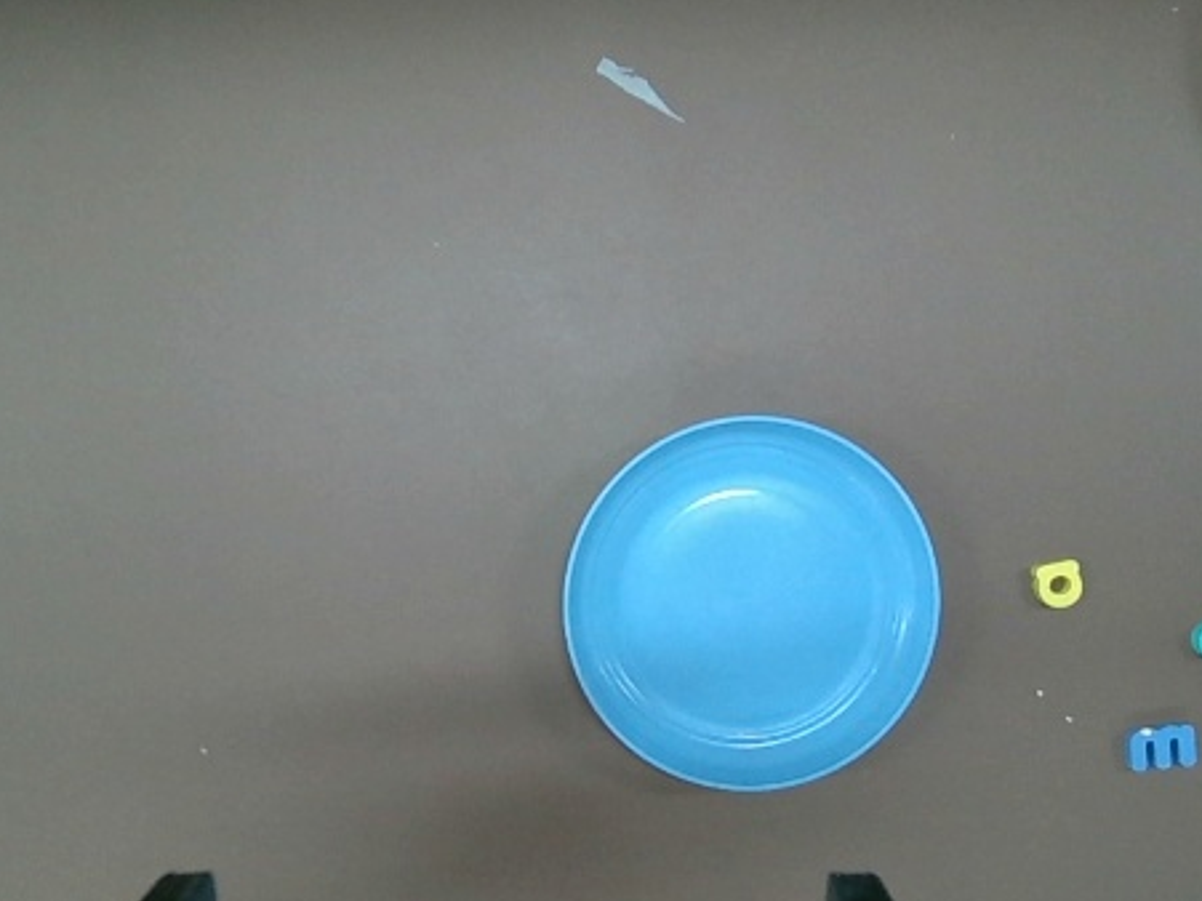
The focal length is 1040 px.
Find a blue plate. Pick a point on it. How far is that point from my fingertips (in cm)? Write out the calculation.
Where the fingertips would meet: pixel (524, 895), depth ≈ 16.4 cm
Blue plate: pixel (750, 587), depth ≈ 55.8 cm
Forward = object depth − fingertip depth = 55.8 − 16.4 = 39.4 cm
Right of the fingertips ≈ 9.7 cm
Down from the fingertips ≈ -1.8 cm
Straight-line distance = √(forward² + right² + down²) = √(39.4² + 9.7² + (-1.8)²) = 40.6 cm
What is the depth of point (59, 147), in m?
0.548
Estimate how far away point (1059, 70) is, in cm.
55.5
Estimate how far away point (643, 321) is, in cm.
55.7
